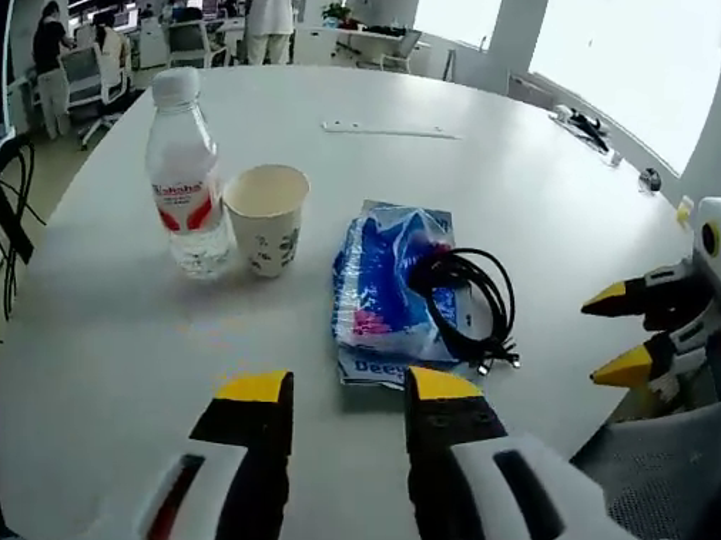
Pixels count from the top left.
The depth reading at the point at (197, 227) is 19.7 centimeters.
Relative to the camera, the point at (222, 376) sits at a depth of 19.7 centimeters.
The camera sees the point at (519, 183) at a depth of 49.9 centimeters.
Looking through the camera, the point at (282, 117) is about 50.4 centimeters away.
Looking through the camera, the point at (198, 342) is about 20.8 centimeters away.
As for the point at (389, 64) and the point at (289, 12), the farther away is the point at (389, 64).
